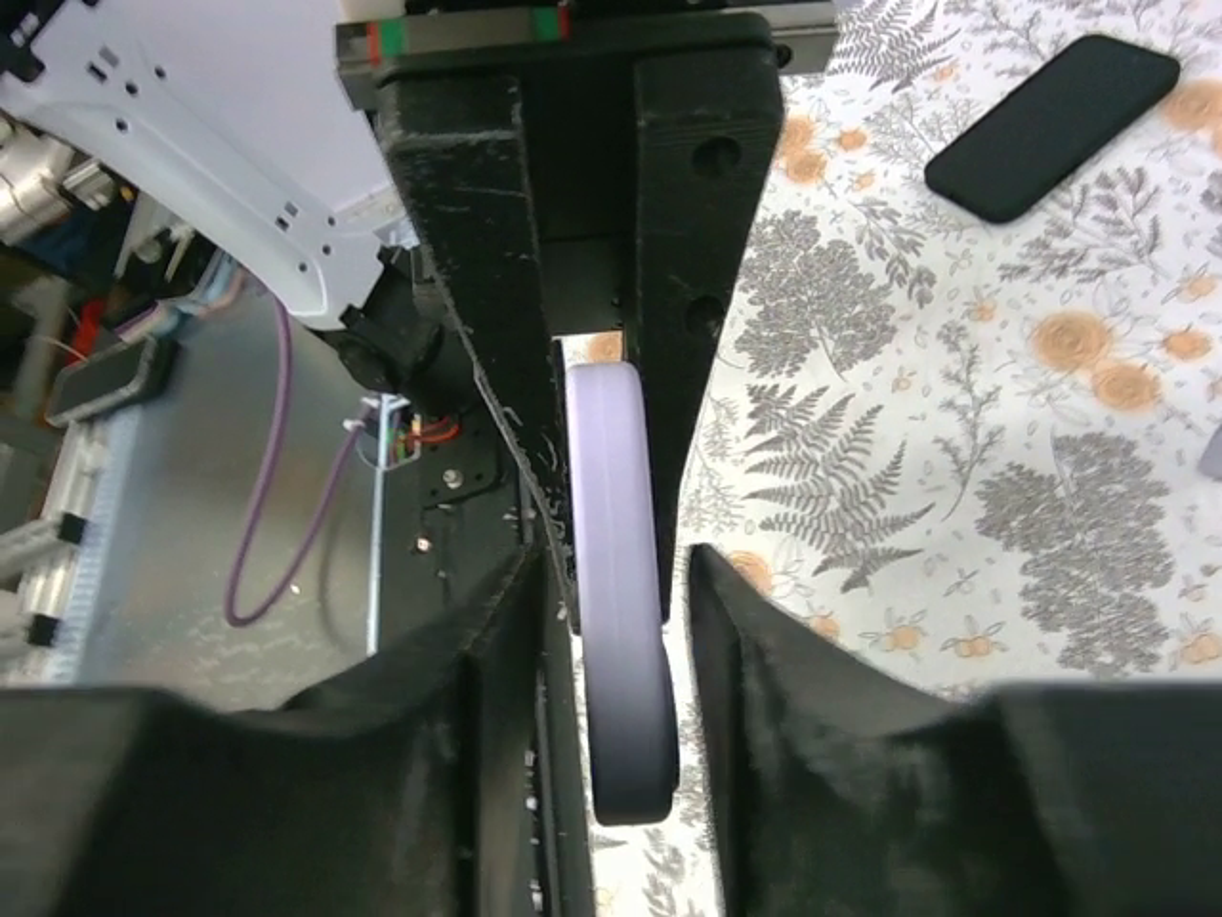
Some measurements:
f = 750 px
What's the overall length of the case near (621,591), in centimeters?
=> ~7.2 centimeters.
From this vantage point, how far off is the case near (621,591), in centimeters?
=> ~11.2 centimeters.
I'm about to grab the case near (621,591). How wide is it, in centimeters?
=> ~1.2 centimeters.
